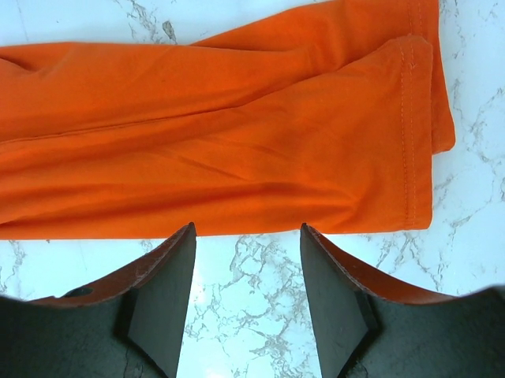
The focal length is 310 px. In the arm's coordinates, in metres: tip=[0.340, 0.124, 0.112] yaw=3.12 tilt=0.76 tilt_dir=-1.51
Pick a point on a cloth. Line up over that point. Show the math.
Cloth: at (305, 114)
Going straight down, the gripper lands at: (257, 204)
Error right in the image ≈ 0.035 m
Error up in the image ≈ 0.066 m
Image right, in the arm's axes = (cos(yaw), sin(yaw)) = (cos(3.12), sin(3.12)) = (-1.000, 0.022)
Image up, in the arm's axes = (-sin(yaw), cos(yaw)) = (-0.022, -1.000)
Move = error right * image right + error up * image up = 0.035 * (-1.000, 0.022) + 0.066 * (-0.022, -1.000) = (-0.036, -0.065) m
Target = tip + move = (0.340, 0.124) + (-0.036, -0.065) = (0.304, 0.059) m
Length of the move = sqrt((-0.036)^2 + (-0.065)^2) = 0.074 m
Lined up to begin with (within 0.02 m)? 0.074 >= 0.02, so no
